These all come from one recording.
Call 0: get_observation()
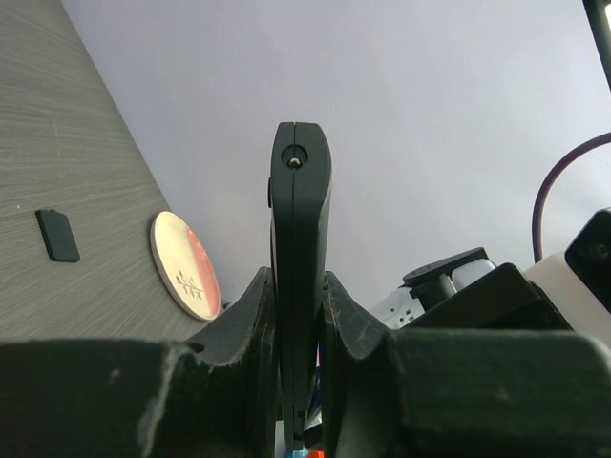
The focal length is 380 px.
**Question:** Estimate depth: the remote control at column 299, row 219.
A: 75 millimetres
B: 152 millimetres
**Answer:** A

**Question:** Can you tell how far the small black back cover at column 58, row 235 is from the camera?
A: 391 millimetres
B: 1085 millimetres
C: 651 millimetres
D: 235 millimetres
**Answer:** A

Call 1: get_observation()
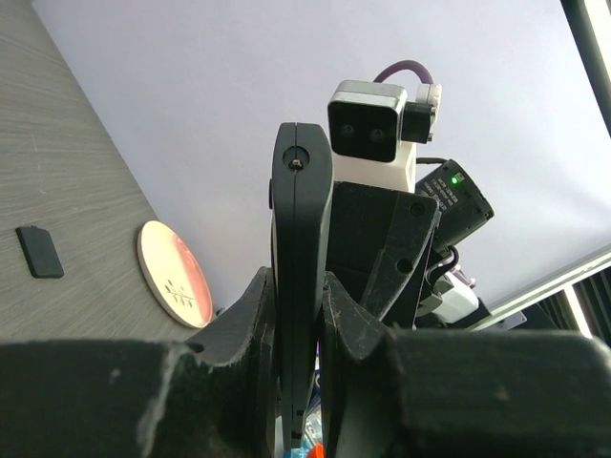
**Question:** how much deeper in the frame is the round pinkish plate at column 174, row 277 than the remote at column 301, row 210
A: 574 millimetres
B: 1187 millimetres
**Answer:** A

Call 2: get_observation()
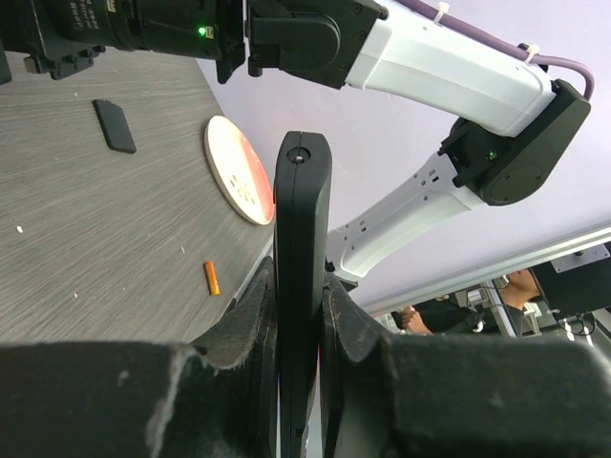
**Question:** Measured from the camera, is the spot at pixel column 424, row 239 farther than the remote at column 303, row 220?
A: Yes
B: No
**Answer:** A

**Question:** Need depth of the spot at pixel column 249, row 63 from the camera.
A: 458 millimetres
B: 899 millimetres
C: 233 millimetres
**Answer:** C

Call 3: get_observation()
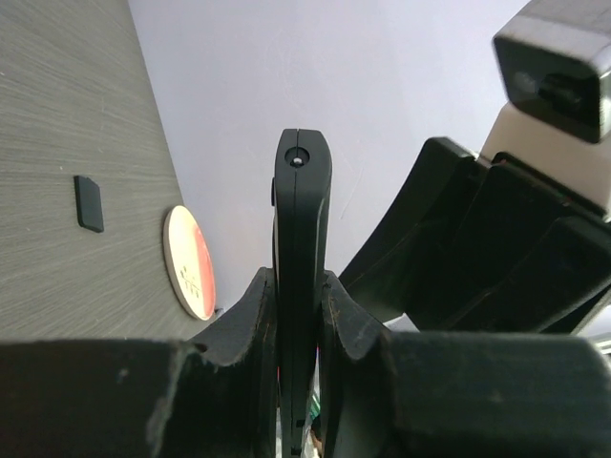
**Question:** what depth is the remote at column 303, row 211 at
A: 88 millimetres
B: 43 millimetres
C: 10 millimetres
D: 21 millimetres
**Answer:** A

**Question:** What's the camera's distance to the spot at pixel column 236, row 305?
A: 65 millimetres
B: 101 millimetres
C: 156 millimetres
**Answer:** B

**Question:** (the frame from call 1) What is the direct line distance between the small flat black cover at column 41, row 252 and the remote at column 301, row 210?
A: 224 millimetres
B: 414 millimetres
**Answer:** B

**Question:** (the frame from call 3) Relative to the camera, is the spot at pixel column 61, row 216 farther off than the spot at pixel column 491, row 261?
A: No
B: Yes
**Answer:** B

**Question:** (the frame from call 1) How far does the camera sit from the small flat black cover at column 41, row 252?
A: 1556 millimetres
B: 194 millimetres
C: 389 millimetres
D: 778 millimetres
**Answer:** C

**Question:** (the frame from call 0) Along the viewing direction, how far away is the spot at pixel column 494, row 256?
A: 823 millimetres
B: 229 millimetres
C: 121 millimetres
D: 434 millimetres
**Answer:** A

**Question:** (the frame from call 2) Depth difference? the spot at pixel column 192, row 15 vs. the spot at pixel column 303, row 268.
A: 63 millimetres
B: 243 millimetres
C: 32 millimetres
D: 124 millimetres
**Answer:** D

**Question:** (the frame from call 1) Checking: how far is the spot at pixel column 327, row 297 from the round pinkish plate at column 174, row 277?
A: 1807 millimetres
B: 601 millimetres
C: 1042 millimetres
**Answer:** B

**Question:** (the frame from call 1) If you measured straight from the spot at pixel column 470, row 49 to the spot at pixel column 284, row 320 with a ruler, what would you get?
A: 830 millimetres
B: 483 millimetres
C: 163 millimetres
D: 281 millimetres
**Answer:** A

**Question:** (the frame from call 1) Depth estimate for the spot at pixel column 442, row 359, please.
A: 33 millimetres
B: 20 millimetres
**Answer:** A

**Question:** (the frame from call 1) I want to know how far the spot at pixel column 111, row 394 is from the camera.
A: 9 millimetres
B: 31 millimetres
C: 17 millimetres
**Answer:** B

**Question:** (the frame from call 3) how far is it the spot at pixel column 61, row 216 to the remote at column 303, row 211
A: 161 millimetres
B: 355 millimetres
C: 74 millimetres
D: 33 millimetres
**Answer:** B

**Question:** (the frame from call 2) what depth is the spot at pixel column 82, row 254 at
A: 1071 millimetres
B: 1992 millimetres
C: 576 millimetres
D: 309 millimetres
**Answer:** D

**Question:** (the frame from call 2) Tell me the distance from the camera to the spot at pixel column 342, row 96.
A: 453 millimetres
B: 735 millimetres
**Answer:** B

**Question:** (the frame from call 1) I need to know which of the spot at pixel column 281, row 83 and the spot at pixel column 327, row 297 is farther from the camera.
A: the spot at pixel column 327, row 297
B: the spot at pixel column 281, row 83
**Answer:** B

